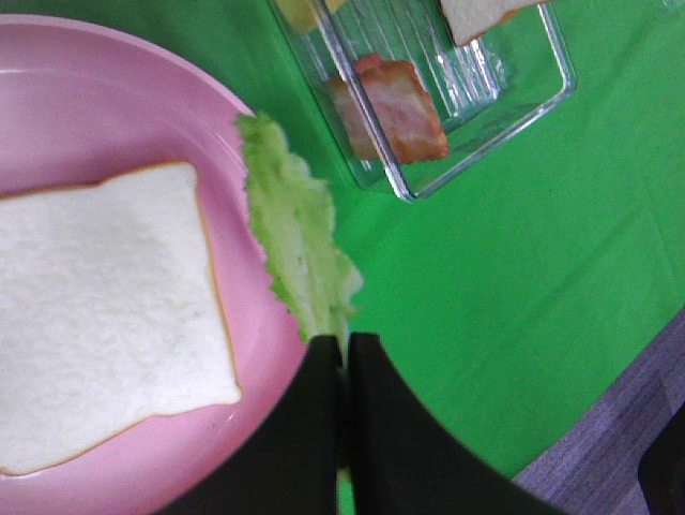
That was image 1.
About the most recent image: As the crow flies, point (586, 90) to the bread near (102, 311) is 34.2 cm.
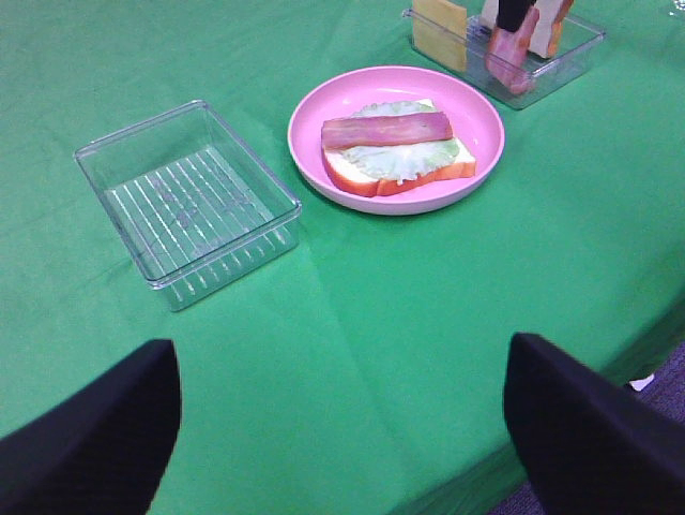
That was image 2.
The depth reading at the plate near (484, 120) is 53.2 cm.
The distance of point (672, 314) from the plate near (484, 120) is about 23.9 cm.
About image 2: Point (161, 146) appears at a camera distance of 52.6 cm.
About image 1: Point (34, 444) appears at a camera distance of 19.4 cm.
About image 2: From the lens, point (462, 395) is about 37.1 cm away.
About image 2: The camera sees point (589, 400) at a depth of 8.8 cm.
